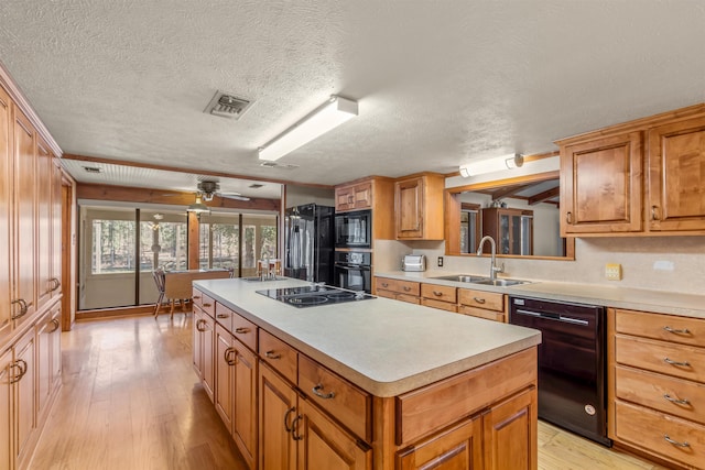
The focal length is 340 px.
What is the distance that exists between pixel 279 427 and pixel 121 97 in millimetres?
1889

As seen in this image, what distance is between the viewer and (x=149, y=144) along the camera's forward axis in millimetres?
2828

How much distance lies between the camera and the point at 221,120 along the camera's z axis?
7.42 feet

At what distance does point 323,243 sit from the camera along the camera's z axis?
4.64 metres

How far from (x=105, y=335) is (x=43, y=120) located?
338cm

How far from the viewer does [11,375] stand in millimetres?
1622

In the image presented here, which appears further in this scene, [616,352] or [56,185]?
[56,185]

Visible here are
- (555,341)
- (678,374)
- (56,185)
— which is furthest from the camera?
(56,185)

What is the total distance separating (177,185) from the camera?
551 centimetres

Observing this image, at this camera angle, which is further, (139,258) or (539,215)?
(139,258)

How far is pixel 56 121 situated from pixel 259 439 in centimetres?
237

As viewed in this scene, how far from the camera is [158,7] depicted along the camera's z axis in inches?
45.8

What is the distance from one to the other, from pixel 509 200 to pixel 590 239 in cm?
89

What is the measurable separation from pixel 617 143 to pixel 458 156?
120cm

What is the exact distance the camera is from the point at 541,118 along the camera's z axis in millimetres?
2195

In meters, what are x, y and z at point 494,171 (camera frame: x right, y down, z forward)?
(1.35, -0.61, 3.29)

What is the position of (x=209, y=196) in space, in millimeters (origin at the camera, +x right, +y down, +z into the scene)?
(-2057, -556, 4965)

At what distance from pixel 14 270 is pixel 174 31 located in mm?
1412

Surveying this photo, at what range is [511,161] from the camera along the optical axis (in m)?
3.10

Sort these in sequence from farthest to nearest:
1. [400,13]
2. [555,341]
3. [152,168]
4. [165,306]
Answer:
1. [165,306]
2. [152,168]
3. [555,341]
4. [400,13]

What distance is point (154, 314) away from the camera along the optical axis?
19.2 feet

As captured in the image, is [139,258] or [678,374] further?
[139,258]

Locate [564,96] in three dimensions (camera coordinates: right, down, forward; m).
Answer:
(1.15, -0.75, 1.86)
